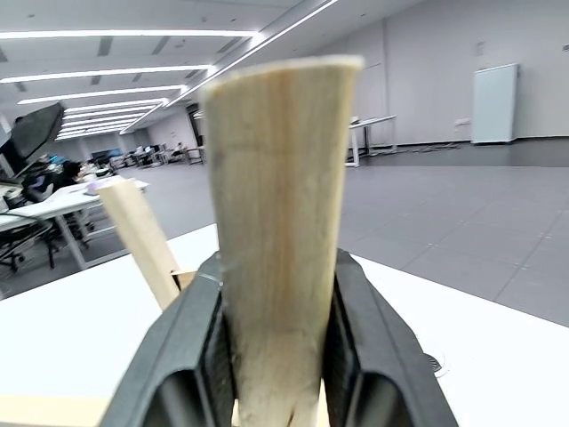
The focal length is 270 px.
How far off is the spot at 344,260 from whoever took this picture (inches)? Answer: 3.0 in.
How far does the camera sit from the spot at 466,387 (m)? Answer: 0.244 m.
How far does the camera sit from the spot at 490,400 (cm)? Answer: 22.8 cm.
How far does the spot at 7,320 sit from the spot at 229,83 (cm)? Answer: 71.5 cm.
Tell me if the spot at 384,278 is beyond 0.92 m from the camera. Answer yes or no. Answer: No.
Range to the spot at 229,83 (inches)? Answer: 1.7 in.
